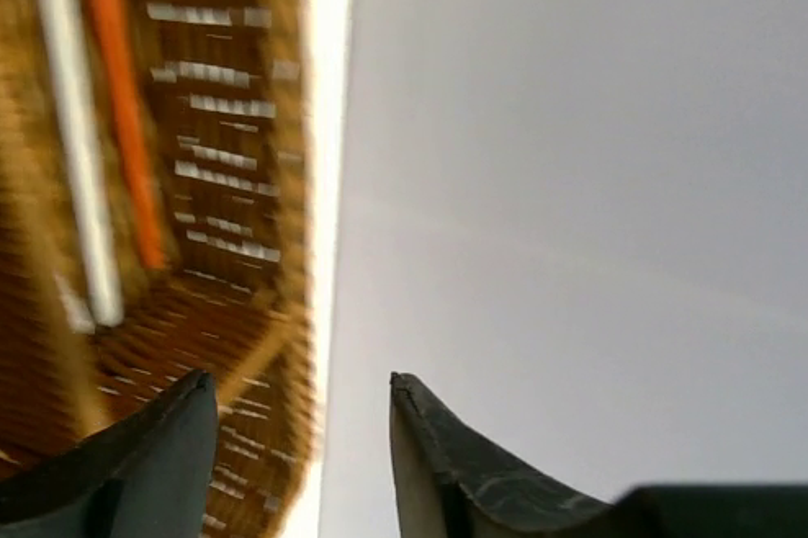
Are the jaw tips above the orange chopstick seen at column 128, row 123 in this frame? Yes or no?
No.
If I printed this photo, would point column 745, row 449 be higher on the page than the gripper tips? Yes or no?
No.
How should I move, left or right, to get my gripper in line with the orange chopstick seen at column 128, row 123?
Left.
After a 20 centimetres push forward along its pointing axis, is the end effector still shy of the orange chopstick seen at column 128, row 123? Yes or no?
No.
